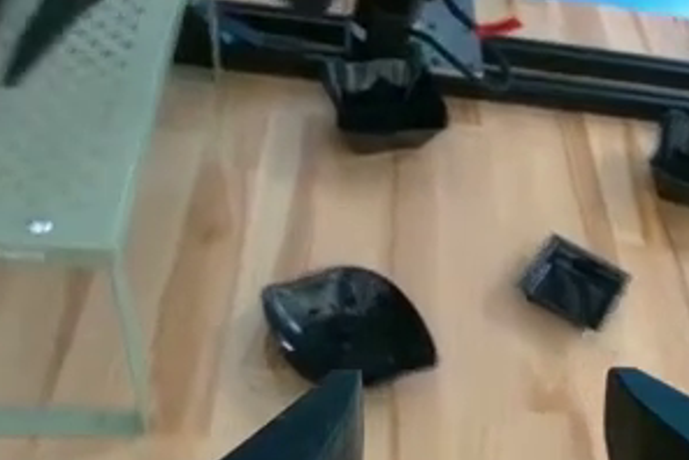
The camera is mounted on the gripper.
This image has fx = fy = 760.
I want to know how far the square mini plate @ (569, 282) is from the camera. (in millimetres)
509
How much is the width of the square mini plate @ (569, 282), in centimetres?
6.0
